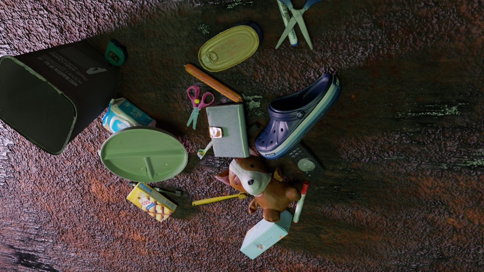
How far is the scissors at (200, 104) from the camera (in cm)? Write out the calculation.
Edge pixels: (195, 85), (195, 129)
Real size across the view ≈ 11.2 cm
Size in pixels = 129 − 85 = 44 px
Focal length ≈ 350 px
Distance = focal length × real size / size in pixels = 350 × 11.2 / 44 = 89.1 cm
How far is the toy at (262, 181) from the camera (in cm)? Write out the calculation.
Edge pixels: (233, 158), (283, 211)
Real size across the view ≈ 18.4 cm
Size in pixels = √((283 − 233)² + (211 − 158)²) = 73 px
Distance = focal length × real size / size in pixels = 350 × 18.4 / 73 = 88.2 cm
